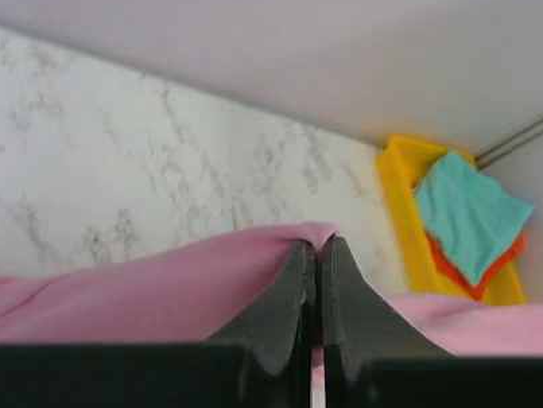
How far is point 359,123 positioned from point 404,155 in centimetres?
12.0

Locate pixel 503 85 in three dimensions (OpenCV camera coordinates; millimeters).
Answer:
(402, -206, 873)

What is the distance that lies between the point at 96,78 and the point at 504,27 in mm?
589

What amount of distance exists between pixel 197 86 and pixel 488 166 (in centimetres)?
63.7

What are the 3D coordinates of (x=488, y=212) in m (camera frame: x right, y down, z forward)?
(0.413, 0.016, 0.973)

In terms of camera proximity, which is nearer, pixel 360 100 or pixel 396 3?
pixel 396 3

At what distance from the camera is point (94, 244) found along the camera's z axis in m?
0.629

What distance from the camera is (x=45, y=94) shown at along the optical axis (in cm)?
67.4

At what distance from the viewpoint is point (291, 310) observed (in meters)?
0.091

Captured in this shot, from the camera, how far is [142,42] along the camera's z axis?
0.725 meters

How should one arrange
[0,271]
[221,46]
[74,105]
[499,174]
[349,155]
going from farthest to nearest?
[499,174]
[349,155]
[221,46]
[74,105]
[0,271]

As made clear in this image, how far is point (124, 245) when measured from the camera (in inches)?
25.50

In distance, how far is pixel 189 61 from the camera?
2.509 ft

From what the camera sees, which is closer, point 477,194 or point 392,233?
point 392,233

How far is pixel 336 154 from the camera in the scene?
3.045ft

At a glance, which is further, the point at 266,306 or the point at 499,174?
the point at 499,174

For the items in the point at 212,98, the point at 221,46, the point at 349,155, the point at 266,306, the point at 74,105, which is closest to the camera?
the point at 266,306

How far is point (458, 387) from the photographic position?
0.033 m

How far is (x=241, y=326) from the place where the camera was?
85 millimetres

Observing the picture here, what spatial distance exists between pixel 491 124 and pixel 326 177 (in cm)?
35.9

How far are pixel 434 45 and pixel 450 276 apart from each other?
16.49 inches

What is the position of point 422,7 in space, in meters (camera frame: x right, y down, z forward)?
(0.208, -0.271, 0.699)

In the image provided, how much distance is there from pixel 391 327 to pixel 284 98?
0.801m
